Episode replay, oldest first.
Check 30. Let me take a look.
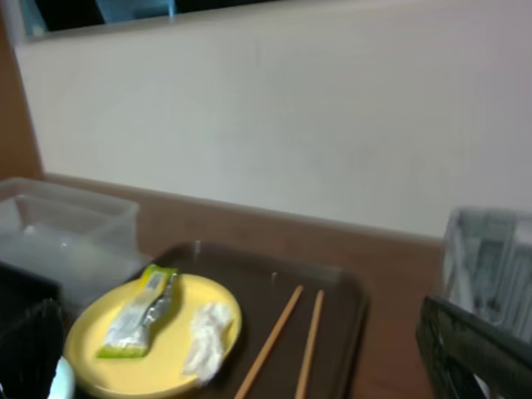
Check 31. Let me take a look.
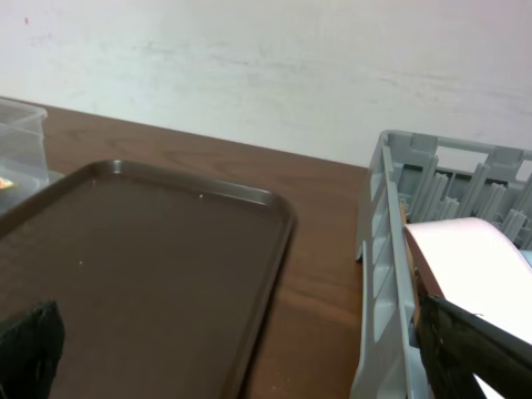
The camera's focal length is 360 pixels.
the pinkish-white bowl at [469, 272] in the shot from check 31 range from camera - 22 centimeters
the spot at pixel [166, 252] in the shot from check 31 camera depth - 36 centimeters
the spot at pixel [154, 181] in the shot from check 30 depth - 81 centimeters
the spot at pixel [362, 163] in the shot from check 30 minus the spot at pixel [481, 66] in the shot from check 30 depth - 11 centimeters
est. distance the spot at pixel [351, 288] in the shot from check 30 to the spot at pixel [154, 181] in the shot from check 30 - 53 centimeters
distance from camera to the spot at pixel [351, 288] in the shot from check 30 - 46 centimeters
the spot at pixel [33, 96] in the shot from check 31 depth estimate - 71 centimeters
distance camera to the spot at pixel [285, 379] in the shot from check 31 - 26 centimeters
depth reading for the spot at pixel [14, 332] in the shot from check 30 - 8 centimeters
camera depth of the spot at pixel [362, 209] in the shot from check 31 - 42 centimeters
